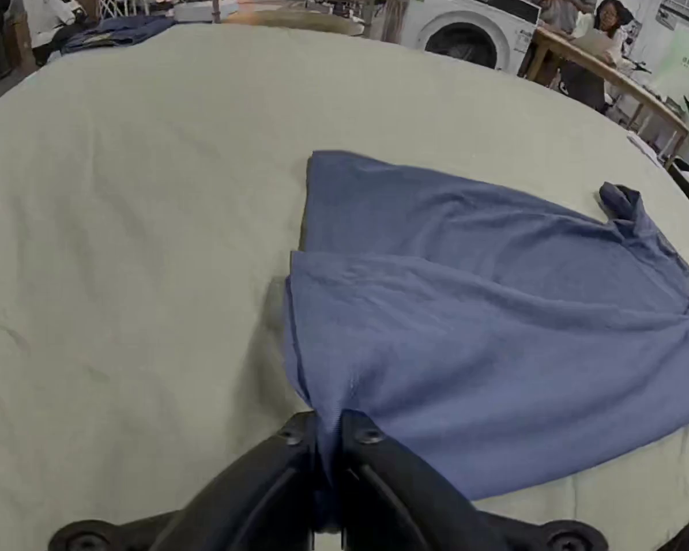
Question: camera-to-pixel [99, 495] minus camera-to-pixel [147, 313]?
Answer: -7.3 cm.

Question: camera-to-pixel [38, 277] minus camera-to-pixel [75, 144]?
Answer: -10.0 cm.

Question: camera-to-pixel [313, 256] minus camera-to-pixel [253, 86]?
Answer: -19.4 cm.

